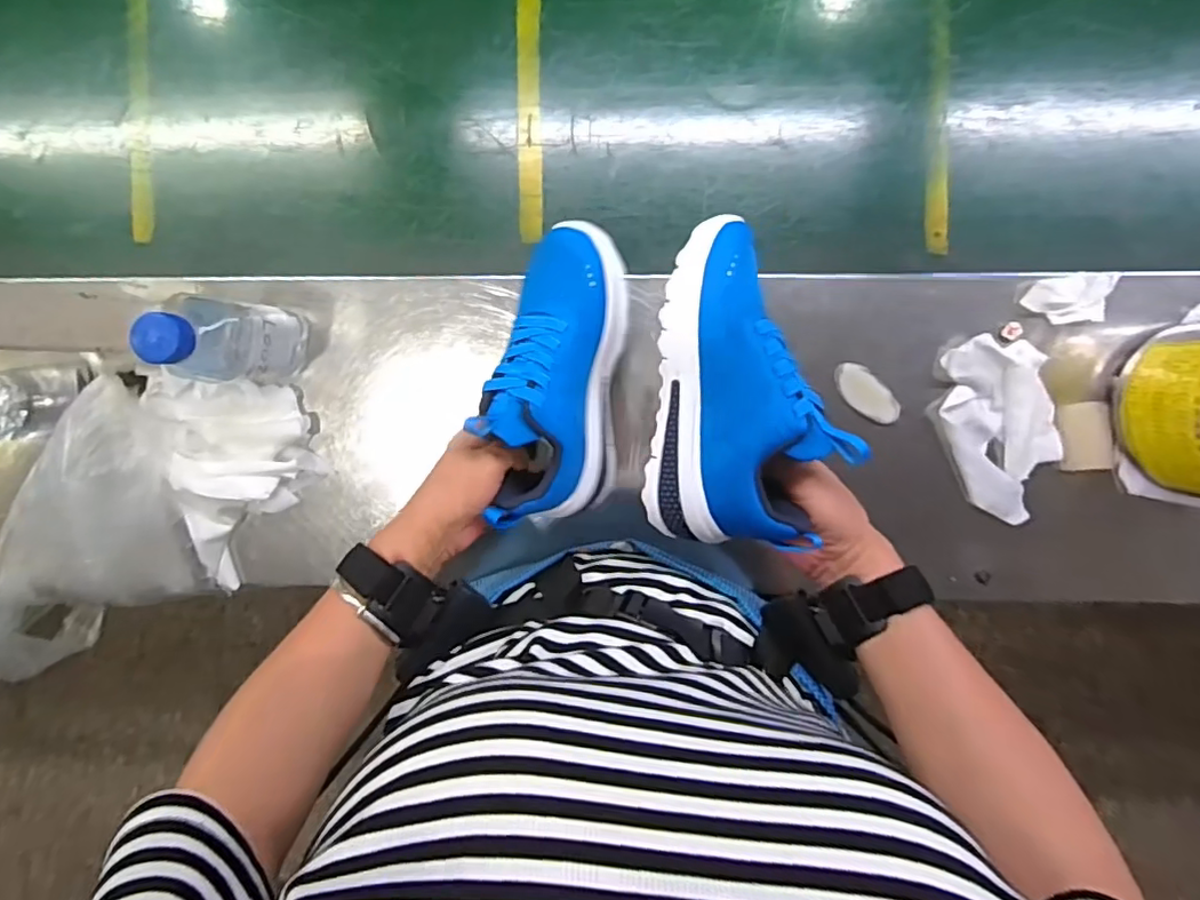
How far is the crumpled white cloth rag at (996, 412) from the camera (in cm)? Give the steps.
Edge pixels: (1009, 323), (1009, 525)
Real size ≈ 16.1 cm
Size in the image = 525 − 323 = 202 px
Focal length ≈ 650 px
Distance = focal length × real size ÷ size in the image = 650 × 16.1 ÷ 202 = 51.8 cm
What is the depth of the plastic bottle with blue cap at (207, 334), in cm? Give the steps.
Edge pixels: (128, 330), (310, 351)
Real size ≈ 13.4 cm
Size in the image = √((310 − 128)² + (351 − 330)²) = 183 px
Distance = focal length × real size ÷ size in the image = 650 × 13.4 ÷ 183 = 47.6 cm
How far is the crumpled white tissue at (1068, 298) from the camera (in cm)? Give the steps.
Edge pixels: (1016, 301), (1111, 293)
Real size ≈ 7.6 cm
Size in the image = √((1111 − 1016)² + (301 − 293)²) = 95 px
Distance = focal length × real size ÷ size in the image = 650 × 7.6 ÷ 95 = 52.0 cm
